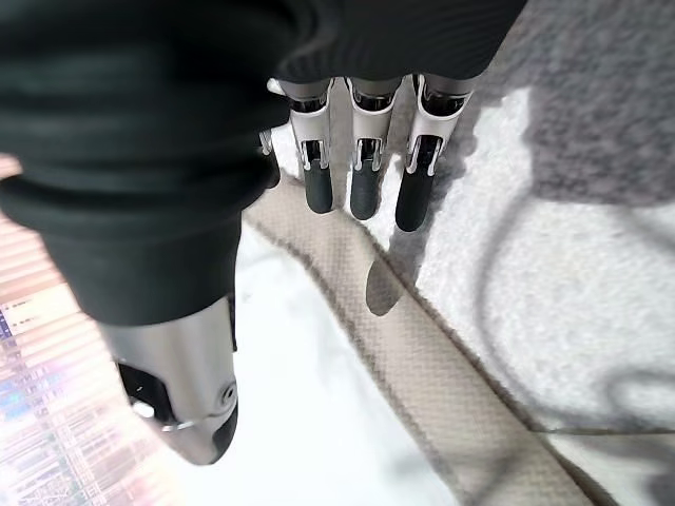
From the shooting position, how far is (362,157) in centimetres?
15.5

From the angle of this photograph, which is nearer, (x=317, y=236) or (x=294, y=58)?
(x=294, y=58)

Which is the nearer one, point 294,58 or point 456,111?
point 294,58

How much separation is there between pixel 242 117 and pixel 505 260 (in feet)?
0.431

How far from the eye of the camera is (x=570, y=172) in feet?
0.416

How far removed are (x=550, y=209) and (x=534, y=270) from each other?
0.082ft

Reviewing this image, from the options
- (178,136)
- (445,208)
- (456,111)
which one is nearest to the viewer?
(178,136)

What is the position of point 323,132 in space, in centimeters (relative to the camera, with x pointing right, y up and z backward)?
(0.1, 5.9, -14.5)

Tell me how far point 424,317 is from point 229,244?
0.131 metres

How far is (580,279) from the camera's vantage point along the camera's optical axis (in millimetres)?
132

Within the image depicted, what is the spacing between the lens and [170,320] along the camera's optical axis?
6.0 cm

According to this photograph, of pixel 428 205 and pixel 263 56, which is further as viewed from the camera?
pixel 428 205

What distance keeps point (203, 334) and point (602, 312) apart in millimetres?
146

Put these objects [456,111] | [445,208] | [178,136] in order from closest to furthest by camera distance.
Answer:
[178,136]
[456,111]
[445,208]

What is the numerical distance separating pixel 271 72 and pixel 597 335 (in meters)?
0.150

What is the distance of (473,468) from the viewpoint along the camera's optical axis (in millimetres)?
144

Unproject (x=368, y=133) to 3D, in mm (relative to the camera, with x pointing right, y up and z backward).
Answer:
(20, 57, -141)

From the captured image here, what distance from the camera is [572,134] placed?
4.90 inches

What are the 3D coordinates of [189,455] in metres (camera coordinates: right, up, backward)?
(-0.031, -0.044, -0.080)

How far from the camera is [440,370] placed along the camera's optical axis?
6.28 inches

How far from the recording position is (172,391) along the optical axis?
68mm

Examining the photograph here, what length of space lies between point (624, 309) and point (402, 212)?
0.092 metres

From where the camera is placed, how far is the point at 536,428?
148 millimetres
